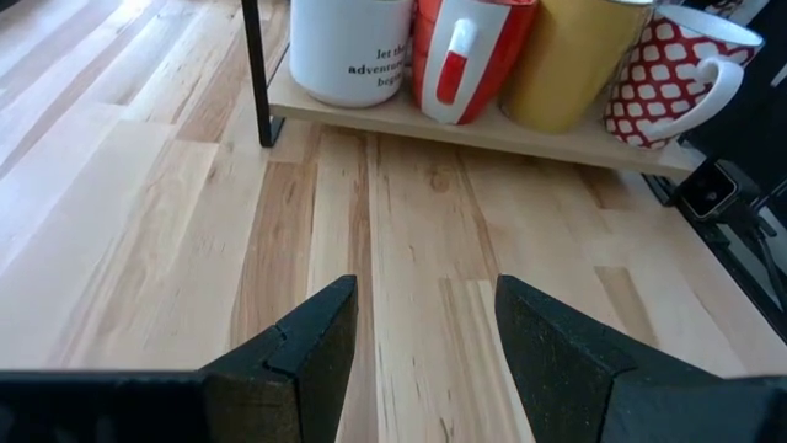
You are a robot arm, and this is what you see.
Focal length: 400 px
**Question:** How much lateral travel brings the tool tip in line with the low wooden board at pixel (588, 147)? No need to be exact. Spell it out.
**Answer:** Right one hundred sixty-seven millimetres

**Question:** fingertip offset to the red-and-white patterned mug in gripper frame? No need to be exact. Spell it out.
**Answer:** Right two hundred nineteen millimetres / up sixty-one millimetres / forward two hundred forty-three millimetres

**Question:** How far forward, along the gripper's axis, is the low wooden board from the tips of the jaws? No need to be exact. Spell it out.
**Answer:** Two hundred seventy-four millimetres

